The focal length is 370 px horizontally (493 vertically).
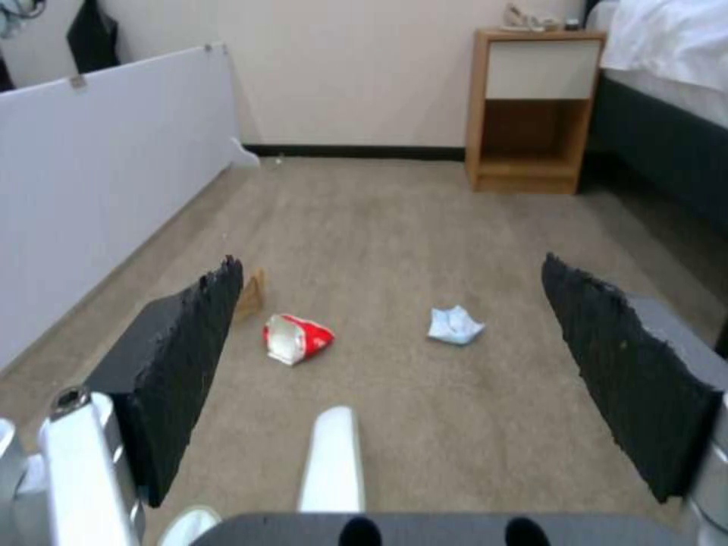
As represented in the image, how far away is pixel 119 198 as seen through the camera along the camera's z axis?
43.13 inches

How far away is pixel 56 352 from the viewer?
0.857 meters

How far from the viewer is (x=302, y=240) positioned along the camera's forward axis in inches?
48.36

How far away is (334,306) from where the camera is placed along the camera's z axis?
3.181 feet

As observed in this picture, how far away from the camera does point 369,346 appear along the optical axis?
859 millimetres

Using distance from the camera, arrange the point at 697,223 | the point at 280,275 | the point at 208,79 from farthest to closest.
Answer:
the point at 208,79, the point at 697,223, the point at 280,275

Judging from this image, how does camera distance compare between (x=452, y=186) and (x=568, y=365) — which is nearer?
(x=568, y=365)

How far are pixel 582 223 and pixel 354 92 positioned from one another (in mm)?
1039

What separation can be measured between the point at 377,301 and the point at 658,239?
37.15 inches

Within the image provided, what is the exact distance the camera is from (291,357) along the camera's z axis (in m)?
0.815

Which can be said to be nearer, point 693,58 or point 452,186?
point 693,58

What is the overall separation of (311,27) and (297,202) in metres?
0.633

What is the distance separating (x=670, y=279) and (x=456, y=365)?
70.1 cm

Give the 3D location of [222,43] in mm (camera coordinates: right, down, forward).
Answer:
(-658, -789, 1692)

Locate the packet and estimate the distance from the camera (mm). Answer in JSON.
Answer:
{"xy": [296, 338], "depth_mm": 822}

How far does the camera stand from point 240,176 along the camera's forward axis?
5.497 ft

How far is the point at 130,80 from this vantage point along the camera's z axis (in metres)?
1.127

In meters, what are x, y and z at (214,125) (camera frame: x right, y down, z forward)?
(-0.658, -0.478, 1.603)
